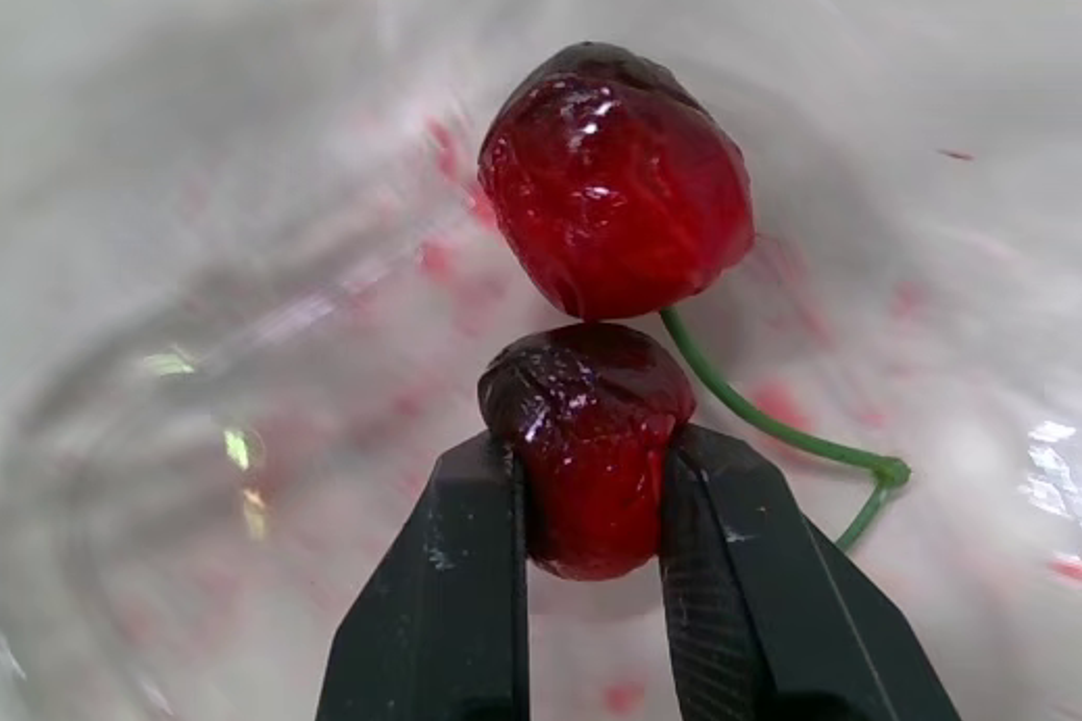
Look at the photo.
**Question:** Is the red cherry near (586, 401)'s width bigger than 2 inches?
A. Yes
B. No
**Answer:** B

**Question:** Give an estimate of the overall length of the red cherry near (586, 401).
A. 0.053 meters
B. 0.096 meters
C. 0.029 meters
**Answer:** C

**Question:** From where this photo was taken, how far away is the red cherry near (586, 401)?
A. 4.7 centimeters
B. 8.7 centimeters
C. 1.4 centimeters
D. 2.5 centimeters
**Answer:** B

